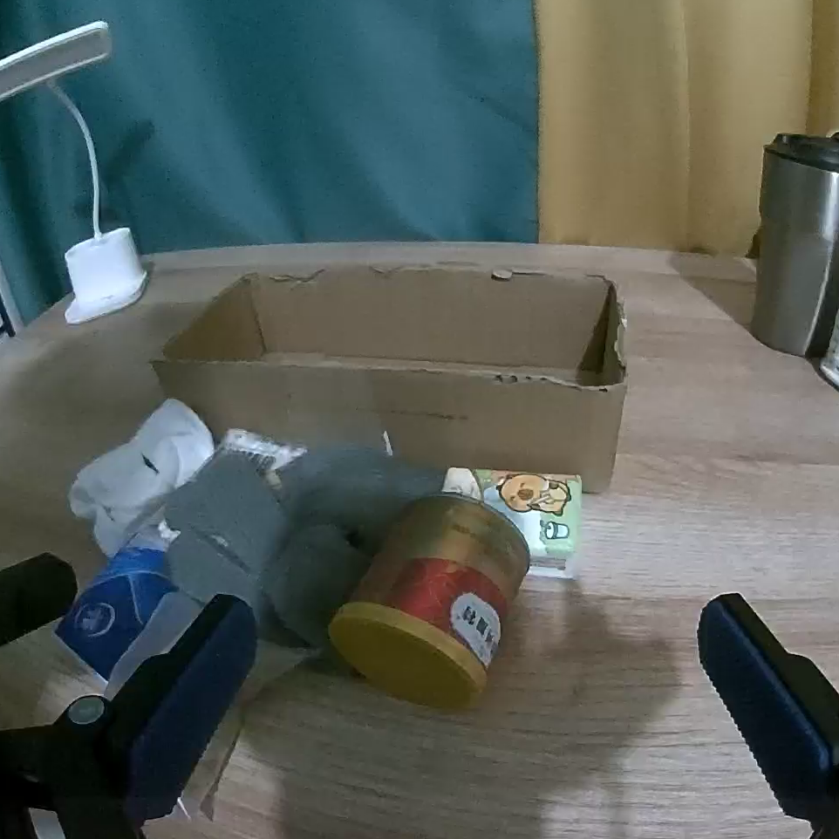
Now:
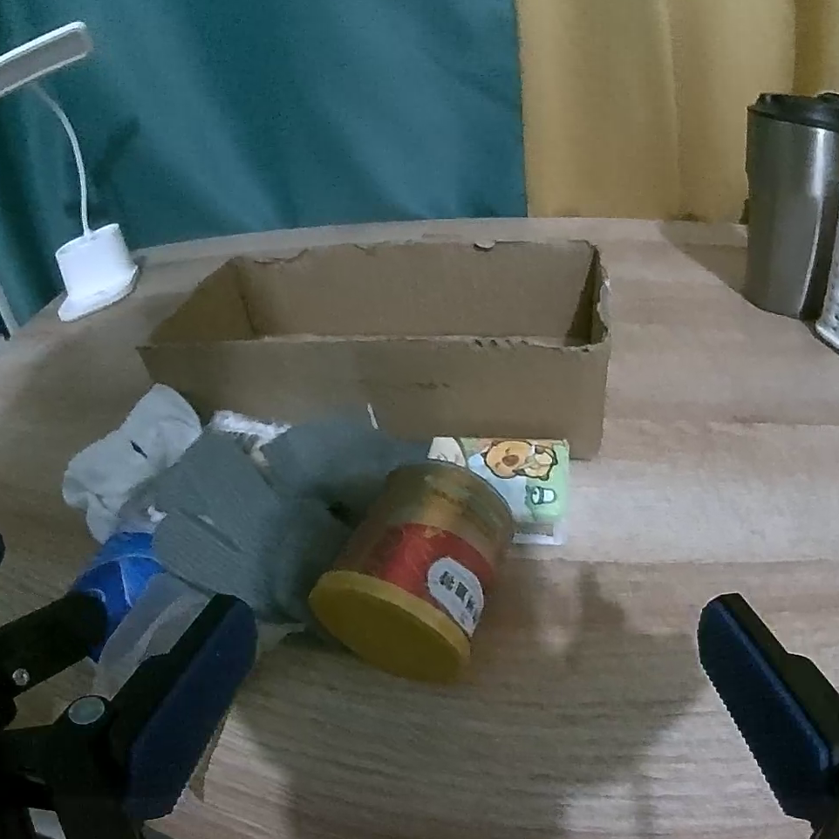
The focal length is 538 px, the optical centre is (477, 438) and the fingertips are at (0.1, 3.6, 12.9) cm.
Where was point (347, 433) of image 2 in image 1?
[362, 459]
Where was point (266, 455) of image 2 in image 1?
[281, 478]
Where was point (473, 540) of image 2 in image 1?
[492, 575]
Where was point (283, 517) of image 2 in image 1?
[298, 542]
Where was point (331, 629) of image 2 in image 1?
[346, 656]
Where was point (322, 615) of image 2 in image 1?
[338, 642]
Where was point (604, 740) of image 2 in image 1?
[609, 767]
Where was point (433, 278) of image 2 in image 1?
[450, 307]
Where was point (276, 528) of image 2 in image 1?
[290, 552]
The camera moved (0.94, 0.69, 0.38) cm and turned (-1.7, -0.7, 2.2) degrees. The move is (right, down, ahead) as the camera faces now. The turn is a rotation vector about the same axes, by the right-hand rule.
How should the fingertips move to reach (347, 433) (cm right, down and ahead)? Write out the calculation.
Same point in image 1: (362, 459)
Lens distortion: small
With the camera's turn undone = (362, 459) rotated by (1.7, 0.7, -2.2) degrees = (370, 447)
Shift in x = 370 - 347 = 23 px
Pixels from centre = 370 - 477 = -107 px
Depth = (focal length * move right - pixels from centre * move ahead) / shift = (538 * 0.94 - (-107) * 0.38) / 23 = (505.72 - (-40.66)) / 23 = 546.38 / 23 = 23.8 cm
Right of the camera: about -5.9 cm
Down from the camera: about -0.3 cm
Offset = (right, down, depth) - fingertips = (-5.9, -0.3, 23.8) - (0.1, 3.6, 12.9) = (-6.0, -3.9, 10.9) cm
Between the fingers? no
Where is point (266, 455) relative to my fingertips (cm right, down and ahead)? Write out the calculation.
Same point in image 1: (281, 478)
Lens distortion: small
With the camera's turn undone = (281, 478) rotated by (1.7, 0.7, -2.2) degrees = (290, 469)
Shift in x = 290 - 266 = 24 px
Pixels from centre = 290 - 477 = -187 px
Depth = (focal length * move right - pixels from centre * move ahead) / shift = (538 * 0.94 - (-187) * 0.38) / 24 = (505.72 - (-71.06)) / 24 = 576.78 / 24 = 24.0 cm
Right of the camera: about -10.0 cm
Down from the camera: about 0.8 cm
Offset = (right, down, depth) - fingertips = (-10.0, 0.8, 24.0) - (0.1, 3.6, 12.9) = (-10.1, -2.8, 11.1) cm
Between the fingers? no
